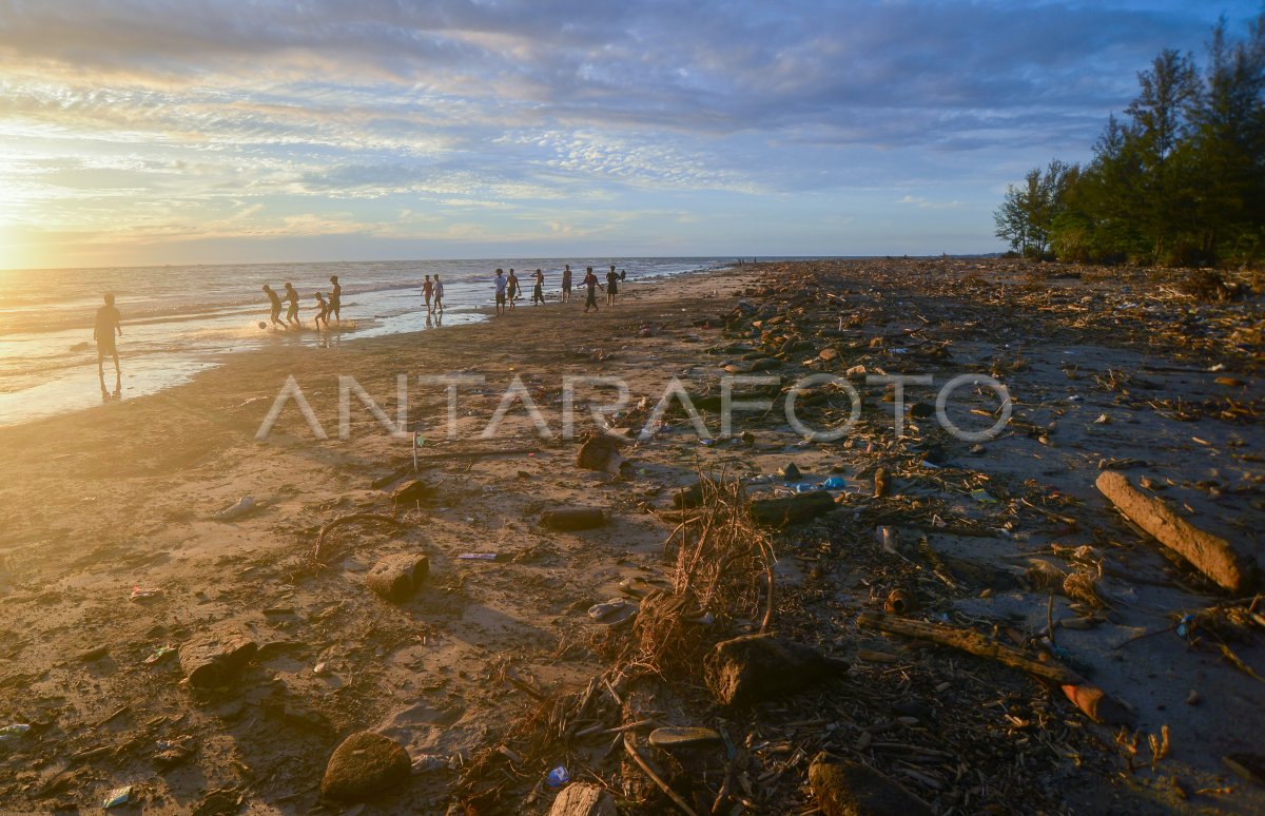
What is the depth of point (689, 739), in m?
2.932
